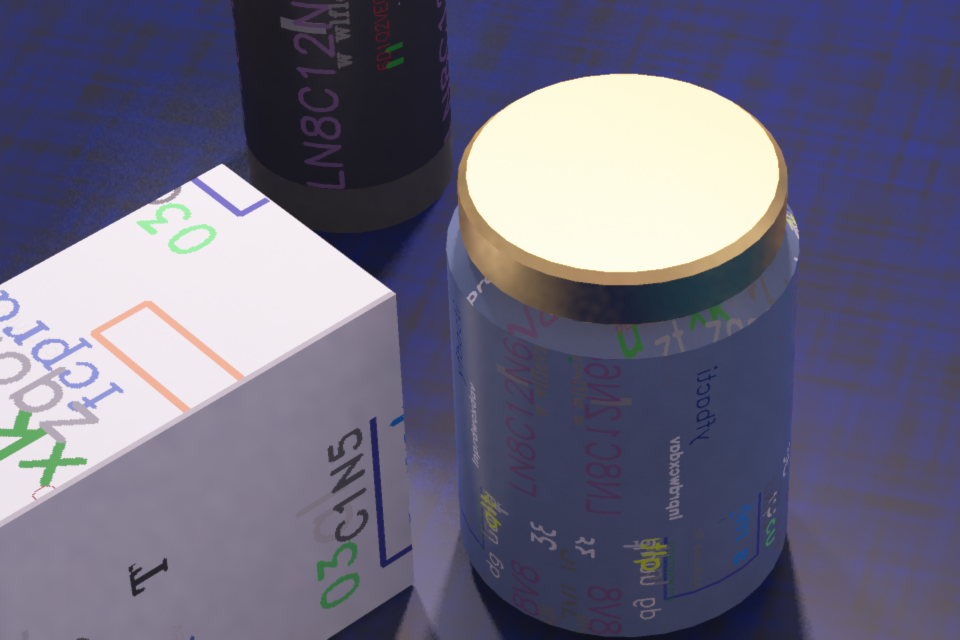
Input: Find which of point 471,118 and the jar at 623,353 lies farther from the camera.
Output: Point 471,118
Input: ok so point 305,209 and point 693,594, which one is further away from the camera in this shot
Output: Point 305,209
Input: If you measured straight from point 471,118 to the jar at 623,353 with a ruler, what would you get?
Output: 22.3 centimeters
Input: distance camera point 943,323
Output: 82.9 centimeters
